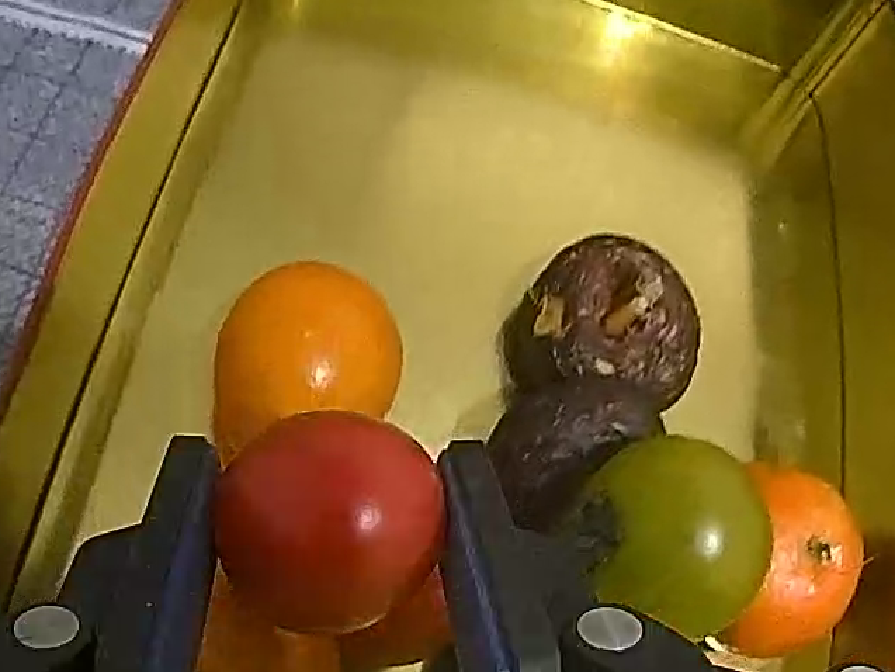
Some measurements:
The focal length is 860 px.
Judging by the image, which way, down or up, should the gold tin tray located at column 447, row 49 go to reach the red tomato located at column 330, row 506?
down
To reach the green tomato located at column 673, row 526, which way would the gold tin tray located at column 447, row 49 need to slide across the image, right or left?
right
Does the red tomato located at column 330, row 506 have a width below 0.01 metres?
no
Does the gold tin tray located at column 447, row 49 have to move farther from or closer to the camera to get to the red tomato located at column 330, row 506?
closer
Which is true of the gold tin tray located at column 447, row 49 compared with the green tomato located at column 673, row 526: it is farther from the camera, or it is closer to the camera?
farther
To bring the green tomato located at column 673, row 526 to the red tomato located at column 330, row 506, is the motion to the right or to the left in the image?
left
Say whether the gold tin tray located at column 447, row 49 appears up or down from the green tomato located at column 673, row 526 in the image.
up
